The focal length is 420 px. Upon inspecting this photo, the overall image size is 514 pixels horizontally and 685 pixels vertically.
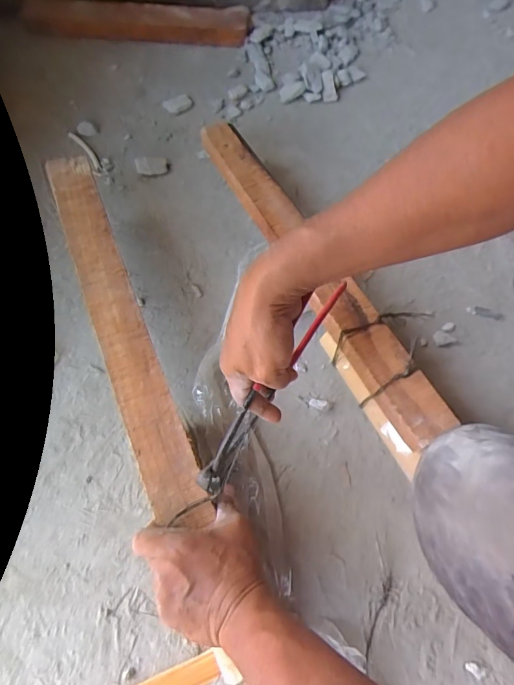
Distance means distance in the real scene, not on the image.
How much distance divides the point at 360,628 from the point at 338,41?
3.182 feet

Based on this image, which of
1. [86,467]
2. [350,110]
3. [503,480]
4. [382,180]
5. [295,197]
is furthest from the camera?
[350,110]

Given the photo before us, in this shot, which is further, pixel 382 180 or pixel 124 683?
pixel 124 683

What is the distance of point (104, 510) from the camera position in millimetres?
505

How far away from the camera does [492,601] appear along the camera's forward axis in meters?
0.326

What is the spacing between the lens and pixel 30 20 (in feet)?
2.586

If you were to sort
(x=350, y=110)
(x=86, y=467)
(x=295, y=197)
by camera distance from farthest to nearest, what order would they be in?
(x=350, y=110) → (x=295, y=197) → (x=86, y=467)

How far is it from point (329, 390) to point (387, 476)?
127 millimetres

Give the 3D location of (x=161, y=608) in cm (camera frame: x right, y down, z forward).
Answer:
(-8.0, 22.3, 35.5)

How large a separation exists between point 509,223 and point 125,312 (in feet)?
1.267

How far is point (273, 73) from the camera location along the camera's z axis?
794mm

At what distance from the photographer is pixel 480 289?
2.031 ft

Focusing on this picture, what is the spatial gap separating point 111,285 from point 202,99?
1.500 feet

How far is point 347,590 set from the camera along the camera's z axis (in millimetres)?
480

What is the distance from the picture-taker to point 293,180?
2.301 ft

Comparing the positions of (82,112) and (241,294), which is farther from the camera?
(82,112)

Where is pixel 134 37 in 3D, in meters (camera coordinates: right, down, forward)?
(-0.229, -0.569, 0.792)

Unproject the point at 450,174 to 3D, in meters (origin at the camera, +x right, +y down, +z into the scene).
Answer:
(0.120, -0.104, 0.263)

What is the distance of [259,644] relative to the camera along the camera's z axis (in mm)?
303

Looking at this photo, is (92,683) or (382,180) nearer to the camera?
(382,180)

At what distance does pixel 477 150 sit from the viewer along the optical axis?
0.255 meters

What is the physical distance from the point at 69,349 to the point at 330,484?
388 mm

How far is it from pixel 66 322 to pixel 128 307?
156 mm
